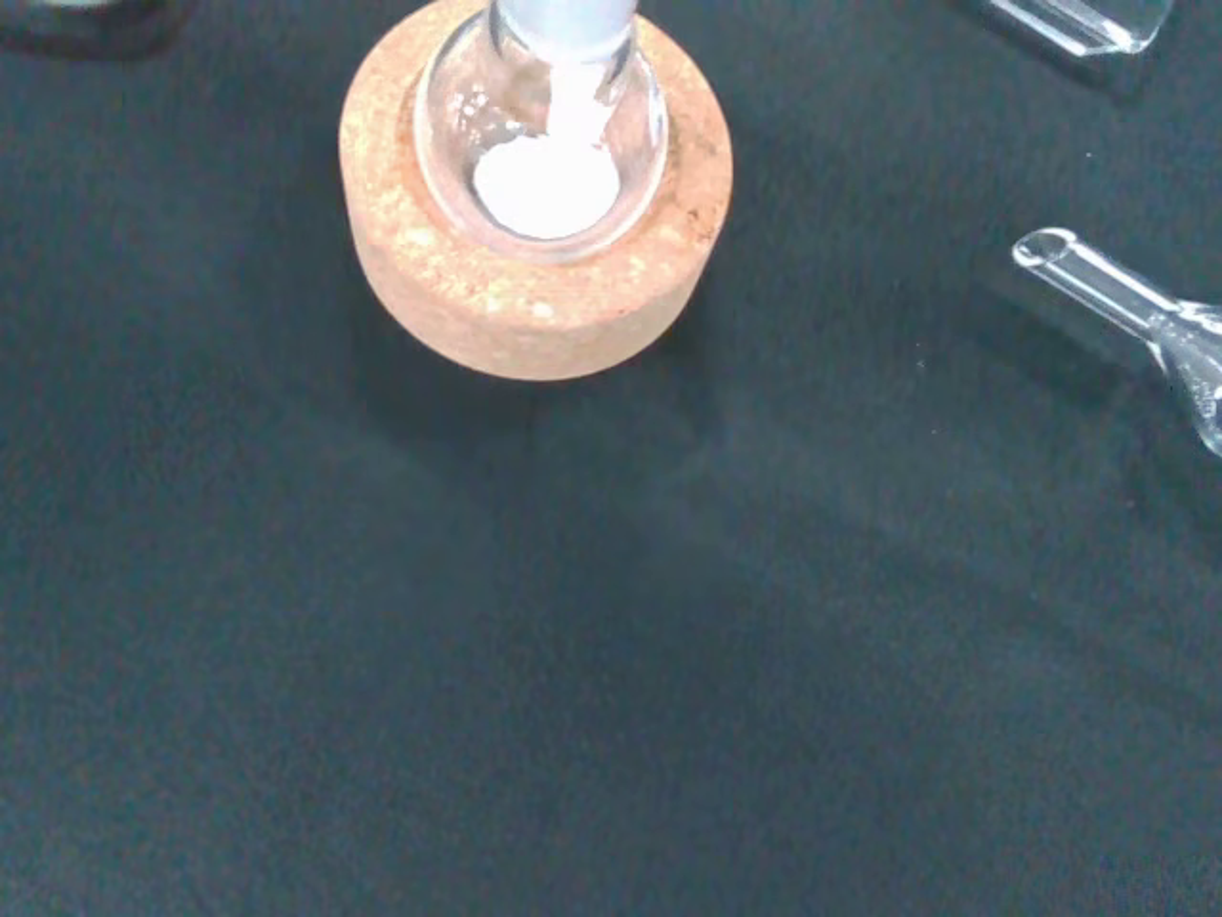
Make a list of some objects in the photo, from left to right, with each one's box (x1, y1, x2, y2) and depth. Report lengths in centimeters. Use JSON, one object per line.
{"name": "round cork ring", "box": [340, 0, 733, 380], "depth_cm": 22.3}
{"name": "clear glass adapter", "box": [414, 0, 668, 264], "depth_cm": 22.0}
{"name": "clear glass adapter", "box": [1012, 227, 1222, 457], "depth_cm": 26.3}

